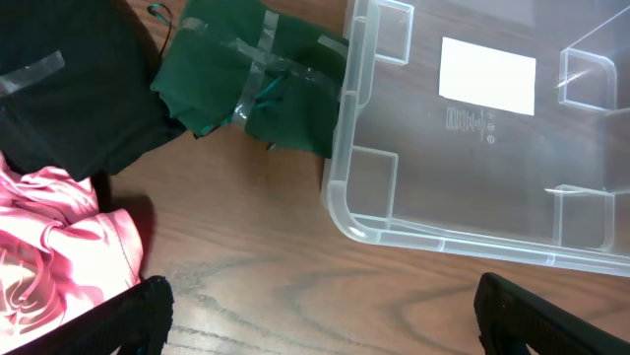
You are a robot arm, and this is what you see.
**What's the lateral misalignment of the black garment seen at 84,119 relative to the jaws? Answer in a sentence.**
The horizontal offset in the image from the tool tip to the black garment seen at 84,119 is 181 mm to the left.

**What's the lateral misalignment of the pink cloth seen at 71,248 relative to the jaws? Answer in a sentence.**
The horizontal offset in the image from the tool tip to the pink cloth seen at 71,248 is 181 mm to the left.

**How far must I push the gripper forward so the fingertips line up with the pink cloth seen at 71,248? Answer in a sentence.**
Only counting the approach direction, the pink cloth seen at 71,248 is forward of the fingertip plane by 114 mm.

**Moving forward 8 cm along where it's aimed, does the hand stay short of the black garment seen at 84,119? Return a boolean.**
true

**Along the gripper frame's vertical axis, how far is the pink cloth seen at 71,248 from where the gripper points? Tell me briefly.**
Go 76 mm down.

